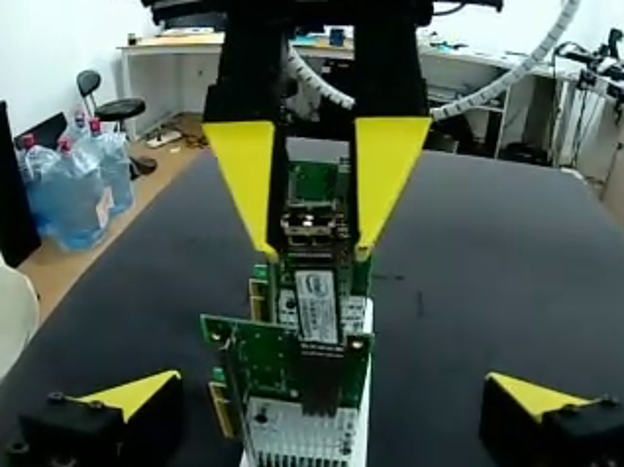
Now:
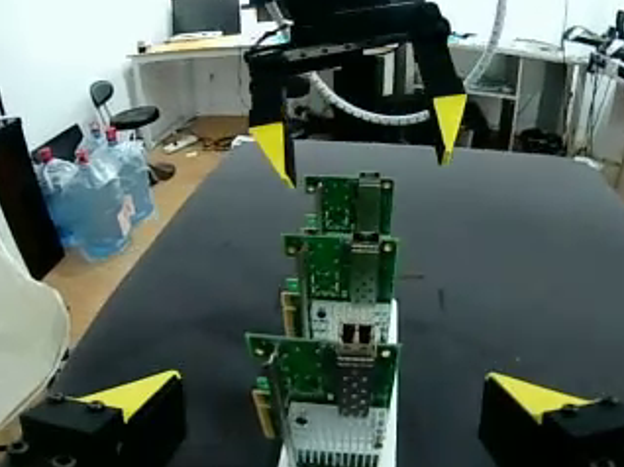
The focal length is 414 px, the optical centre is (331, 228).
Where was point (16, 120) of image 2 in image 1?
[1, 104]
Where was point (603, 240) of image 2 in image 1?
[589, 250]
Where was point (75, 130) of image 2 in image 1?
[60, 118]
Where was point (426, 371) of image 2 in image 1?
[402, 375]
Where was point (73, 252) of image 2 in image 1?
[49, 241]
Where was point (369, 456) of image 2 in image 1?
[337, 462]
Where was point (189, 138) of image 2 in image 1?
[173, 134]
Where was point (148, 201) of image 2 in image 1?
[128, 194]
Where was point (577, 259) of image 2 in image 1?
[562, 268]
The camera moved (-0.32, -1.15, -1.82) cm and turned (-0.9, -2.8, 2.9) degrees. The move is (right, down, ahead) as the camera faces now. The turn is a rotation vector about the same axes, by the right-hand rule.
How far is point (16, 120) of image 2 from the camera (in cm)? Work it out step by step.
Same point in image 1: (1, 104)
Lens distortion: too large to triangulate
Depth by eye ≈ 133.7 cm
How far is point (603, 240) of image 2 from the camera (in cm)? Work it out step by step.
Same point in image 1: (589, 250)
Lens distortion: too large to triangulate
Depth by eye ≈ 47.3 cm
